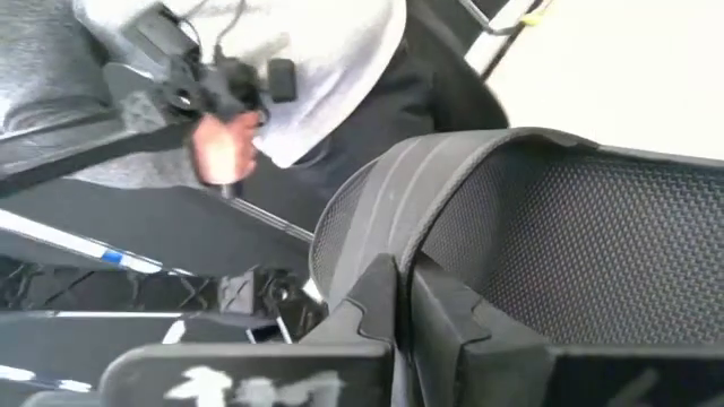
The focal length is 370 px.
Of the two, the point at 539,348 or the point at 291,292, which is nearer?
the point at 539,348

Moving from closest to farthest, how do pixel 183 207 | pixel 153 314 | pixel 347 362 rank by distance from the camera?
pixel 347 362 < pixel 153 314 < pixel 183 207

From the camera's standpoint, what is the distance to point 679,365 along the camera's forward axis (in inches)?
1.35

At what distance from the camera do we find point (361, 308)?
0.070m

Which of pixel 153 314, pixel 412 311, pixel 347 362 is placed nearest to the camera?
pixel 347 362

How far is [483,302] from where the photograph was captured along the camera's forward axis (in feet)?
0.237

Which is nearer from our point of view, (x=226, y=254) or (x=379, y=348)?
(x=379, y=348)

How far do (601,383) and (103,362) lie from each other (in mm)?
2658

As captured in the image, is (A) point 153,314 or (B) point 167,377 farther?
(A) point 153,314

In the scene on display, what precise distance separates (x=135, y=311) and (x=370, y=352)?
1.360ft

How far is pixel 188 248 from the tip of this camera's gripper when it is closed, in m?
2.109

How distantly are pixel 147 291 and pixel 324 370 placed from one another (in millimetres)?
415

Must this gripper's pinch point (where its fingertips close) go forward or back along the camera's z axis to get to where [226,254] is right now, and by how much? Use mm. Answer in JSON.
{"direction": "forward", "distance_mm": 1929}

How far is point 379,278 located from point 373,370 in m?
0.049

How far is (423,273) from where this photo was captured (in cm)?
8.8

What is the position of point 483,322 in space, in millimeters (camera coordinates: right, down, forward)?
(21, 20, 64)

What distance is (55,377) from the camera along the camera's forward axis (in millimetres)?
2024

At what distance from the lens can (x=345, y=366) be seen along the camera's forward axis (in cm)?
3.5

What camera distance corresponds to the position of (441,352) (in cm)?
6.9

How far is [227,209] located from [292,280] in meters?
1.639

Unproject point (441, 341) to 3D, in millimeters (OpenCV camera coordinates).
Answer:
(15, 25, 68)

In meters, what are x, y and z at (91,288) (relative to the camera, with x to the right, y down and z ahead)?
(-0.276, 0.083, 0.366)

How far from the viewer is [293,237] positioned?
2.084 m

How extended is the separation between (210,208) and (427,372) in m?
1.979

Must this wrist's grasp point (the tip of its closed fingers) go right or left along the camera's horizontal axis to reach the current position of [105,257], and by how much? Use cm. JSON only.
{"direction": "left", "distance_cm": 140.7}

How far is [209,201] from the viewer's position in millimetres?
1866

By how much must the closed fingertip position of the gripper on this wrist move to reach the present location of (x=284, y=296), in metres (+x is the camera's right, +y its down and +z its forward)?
(-0.094, 0.078, 0.282)
